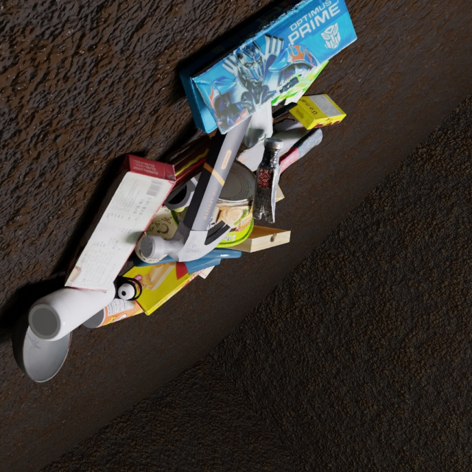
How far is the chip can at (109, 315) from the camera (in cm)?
130.8
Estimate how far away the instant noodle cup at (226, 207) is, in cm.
105.1
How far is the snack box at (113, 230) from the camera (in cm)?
93.5
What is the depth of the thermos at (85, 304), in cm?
104.9
